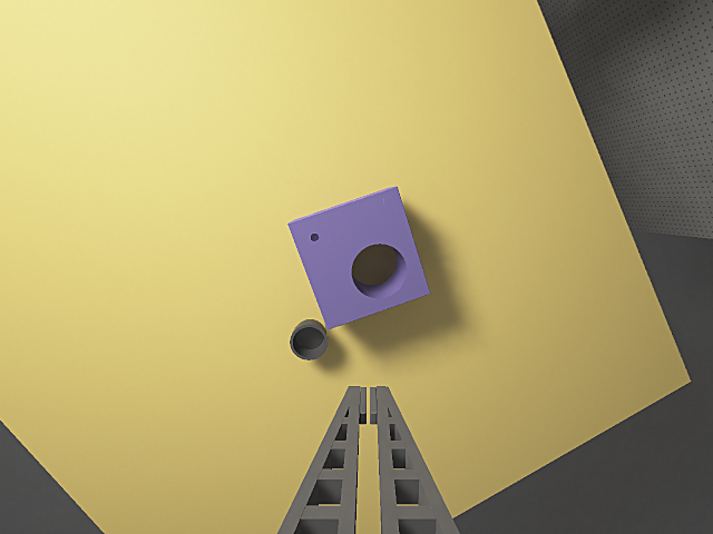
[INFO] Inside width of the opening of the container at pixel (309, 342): 0.028 m
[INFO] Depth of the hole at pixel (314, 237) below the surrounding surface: 0.004 m
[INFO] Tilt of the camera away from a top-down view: 11°
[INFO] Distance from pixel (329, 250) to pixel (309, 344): 0.103 m
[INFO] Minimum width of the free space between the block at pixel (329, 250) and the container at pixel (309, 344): 0.009 m
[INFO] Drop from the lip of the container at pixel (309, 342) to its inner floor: 0.016 m
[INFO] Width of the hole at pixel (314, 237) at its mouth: 0.006 m
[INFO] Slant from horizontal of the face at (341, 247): 0°
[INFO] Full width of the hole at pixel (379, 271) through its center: 0.044 m
